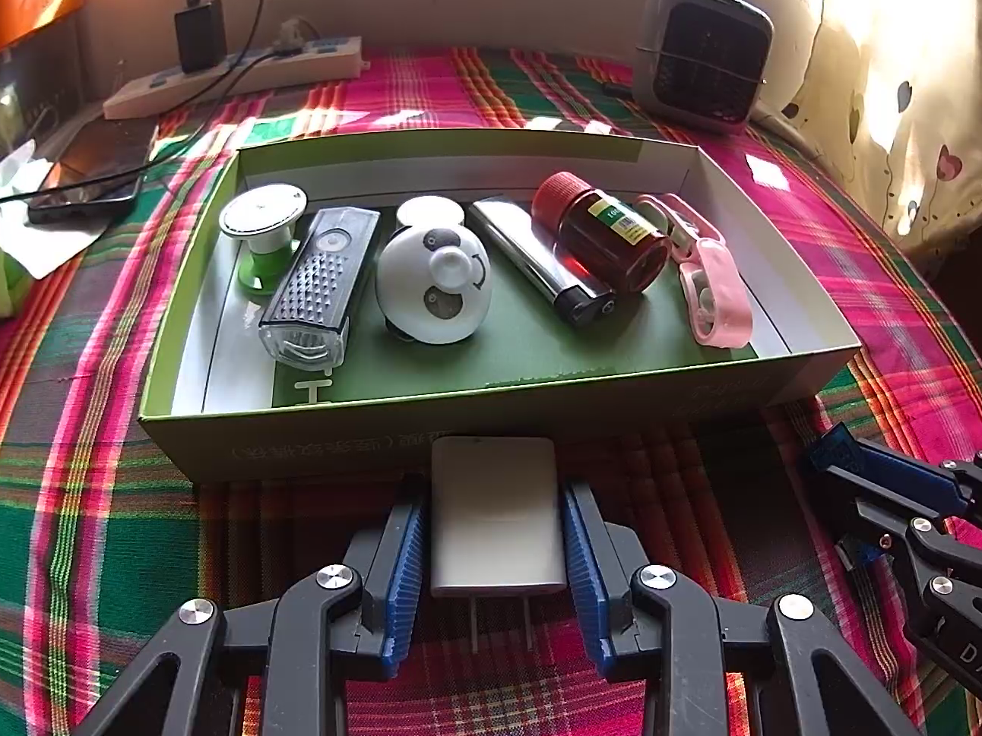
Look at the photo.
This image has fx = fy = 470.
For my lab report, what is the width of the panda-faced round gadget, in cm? 3.9 cm
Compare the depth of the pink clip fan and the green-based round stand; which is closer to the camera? the green-based round stand
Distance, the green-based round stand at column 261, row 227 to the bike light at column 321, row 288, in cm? 3.5 cm
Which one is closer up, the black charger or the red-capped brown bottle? the red-capped brown bottle
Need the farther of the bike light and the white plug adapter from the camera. the bike light
